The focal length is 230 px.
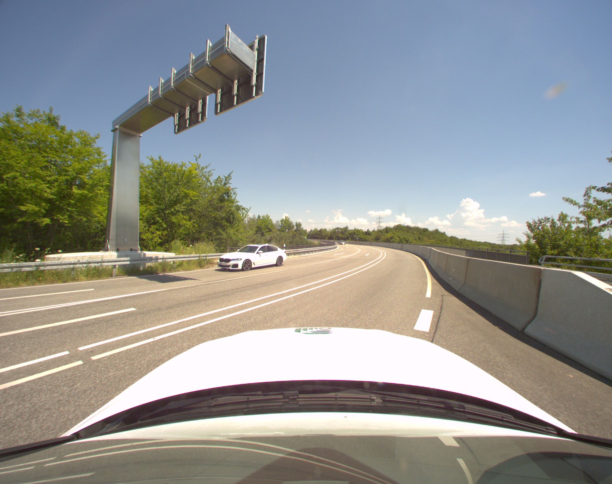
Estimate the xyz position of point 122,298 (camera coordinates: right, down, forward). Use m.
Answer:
(-5.42, 1.63, 6.61)

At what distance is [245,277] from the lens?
426 inches

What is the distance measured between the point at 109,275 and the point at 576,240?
21.9 m

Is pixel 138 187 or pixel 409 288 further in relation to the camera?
pixel 138 187

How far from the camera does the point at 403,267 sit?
15.2m

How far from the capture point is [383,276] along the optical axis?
10.9 metres

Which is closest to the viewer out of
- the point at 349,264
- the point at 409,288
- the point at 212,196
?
the point at 409,288

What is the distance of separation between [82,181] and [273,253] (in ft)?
33.4

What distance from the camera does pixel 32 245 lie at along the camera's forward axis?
37.9ft

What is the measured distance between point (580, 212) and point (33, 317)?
1612 cm

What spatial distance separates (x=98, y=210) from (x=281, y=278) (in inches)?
536

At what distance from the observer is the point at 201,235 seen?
20831mm

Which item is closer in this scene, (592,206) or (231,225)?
(592,206)

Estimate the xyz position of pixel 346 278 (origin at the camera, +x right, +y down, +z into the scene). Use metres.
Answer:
(1.61, 1.67, 10.22)

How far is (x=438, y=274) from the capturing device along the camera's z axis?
11.7 m

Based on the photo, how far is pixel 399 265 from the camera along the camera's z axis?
54.7 feet

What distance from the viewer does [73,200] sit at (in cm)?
1277

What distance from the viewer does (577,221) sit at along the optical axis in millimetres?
8831

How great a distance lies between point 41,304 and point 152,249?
1200cm

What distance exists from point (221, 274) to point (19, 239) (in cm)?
1047

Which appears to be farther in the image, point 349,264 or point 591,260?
point 349,264

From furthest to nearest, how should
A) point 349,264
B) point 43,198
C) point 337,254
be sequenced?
point 337,254, point 349,264, point 43,198

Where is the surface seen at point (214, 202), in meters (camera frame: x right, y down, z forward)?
(-9.18, -3.58, 21.84)
